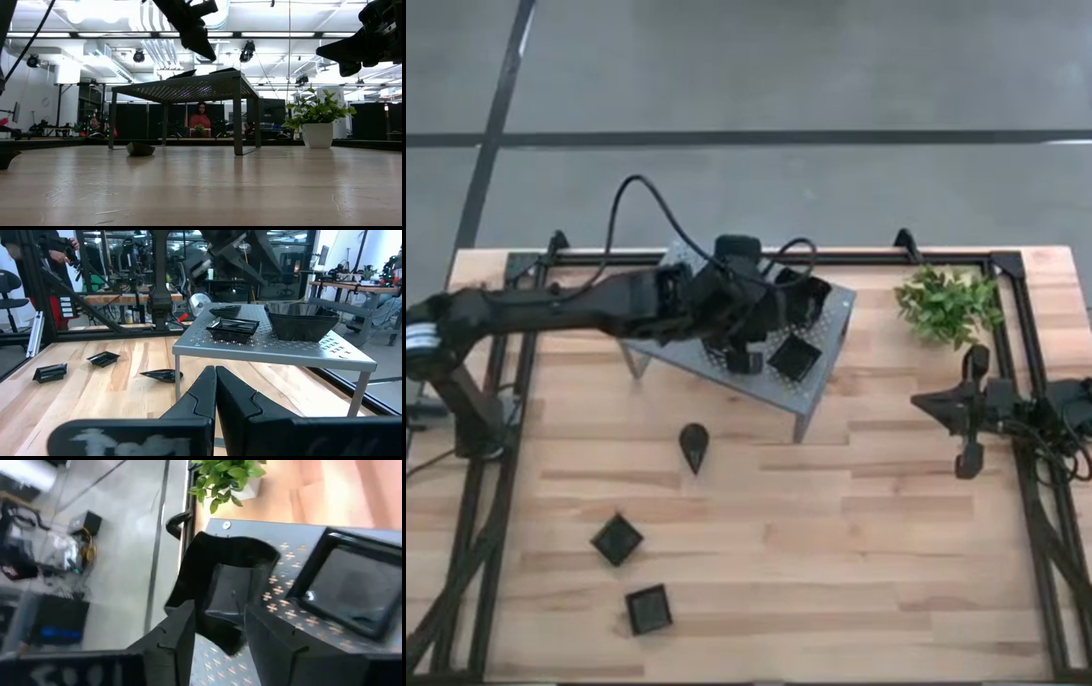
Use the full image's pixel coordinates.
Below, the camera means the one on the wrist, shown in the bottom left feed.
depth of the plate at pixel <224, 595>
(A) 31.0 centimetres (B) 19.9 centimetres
(B) 19.9 centimetres
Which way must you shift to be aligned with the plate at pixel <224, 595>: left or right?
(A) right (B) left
(A) right
